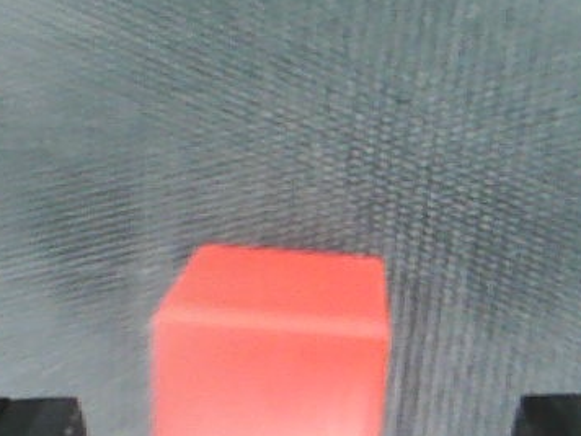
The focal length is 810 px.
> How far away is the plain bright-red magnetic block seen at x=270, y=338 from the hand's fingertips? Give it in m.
approx. 0.017 m
